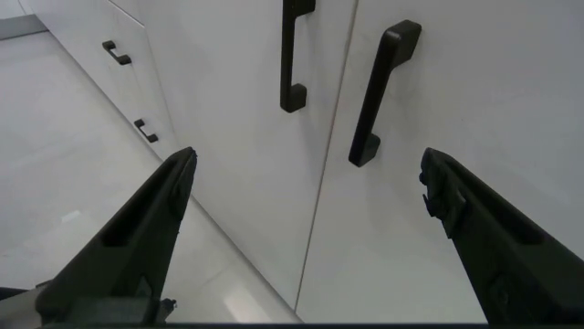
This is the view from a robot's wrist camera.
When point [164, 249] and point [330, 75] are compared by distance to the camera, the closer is point [164, 249].
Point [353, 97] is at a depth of 21.5 cm.
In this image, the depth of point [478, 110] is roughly 15.2 cm.
